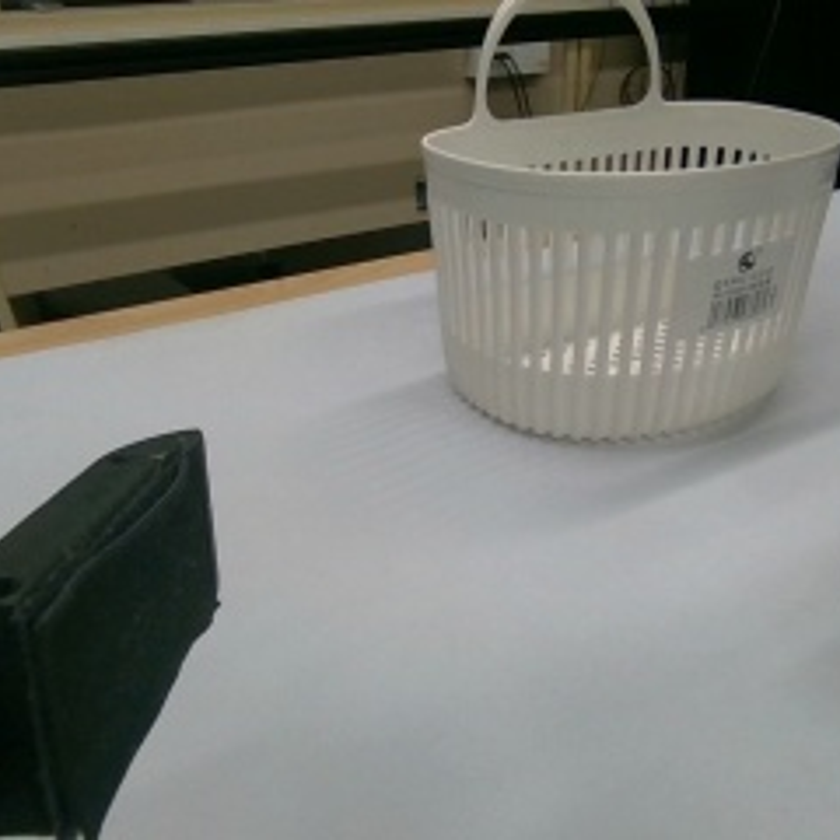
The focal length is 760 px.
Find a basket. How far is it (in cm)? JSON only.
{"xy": [628, 218], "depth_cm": 23.6}
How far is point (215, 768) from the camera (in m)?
0.174
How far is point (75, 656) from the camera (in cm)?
6.6
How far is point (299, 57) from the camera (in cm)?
103.1
